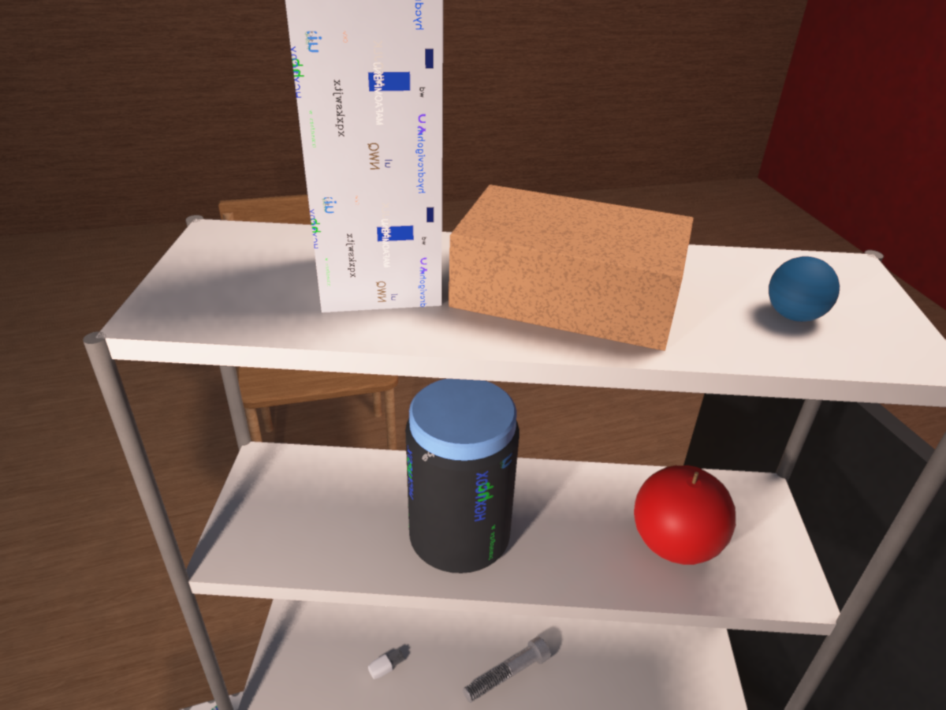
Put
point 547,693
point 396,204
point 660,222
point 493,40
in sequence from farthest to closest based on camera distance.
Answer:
point 493,40 > point 547,693 > point 660,222 > point 396,204

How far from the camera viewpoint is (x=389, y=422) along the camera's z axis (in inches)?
81.09

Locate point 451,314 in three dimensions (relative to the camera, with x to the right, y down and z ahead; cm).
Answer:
(-1.3, -2.5, 43.5)

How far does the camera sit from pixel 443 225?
3.779 meters

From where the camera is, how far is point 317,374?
6.525 feet

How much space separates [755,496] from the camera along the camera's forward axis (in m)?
0.627

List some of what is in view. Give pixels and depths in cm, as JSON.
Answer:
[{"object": "bolt", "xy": [508, 669], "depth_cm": 71.0}, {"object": "ball", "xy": [804, 289], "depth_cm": 41.5}]

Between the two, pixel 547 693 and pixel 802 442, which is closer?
pixel 802 442

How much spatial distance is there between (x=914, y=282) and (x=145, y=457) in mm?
3759

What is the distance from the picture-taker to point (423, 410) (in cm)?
49.7

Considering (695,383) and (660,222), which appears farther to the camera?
(660,222)

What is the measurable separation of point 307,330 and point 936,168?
3.632 metres

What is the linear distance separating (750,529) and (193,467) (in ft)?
6.818

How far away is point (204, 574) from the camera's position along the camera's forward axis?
1.788 feet

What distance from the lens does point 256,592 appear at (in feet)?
1.782

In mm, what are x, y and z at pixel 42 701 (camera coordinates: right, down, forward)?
(-1029, 828, 1690)

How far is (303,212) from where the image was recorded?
2033mm

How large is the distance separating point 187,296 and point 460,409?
0.194 meters
